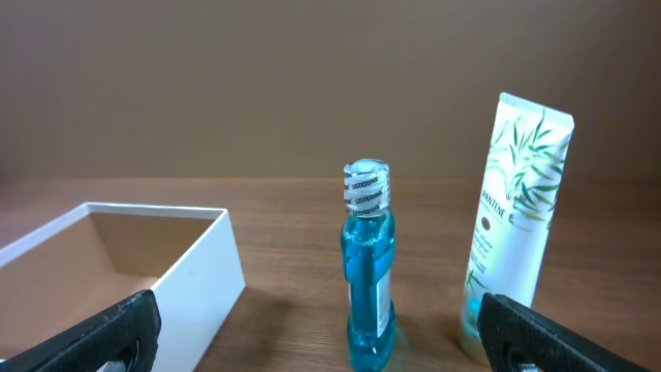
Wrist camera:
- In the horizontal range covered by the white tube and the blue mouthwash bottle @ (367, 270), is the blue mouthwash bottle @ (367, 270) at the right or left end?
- left
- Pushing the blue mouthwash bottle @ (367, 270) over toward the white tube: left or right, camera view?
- right
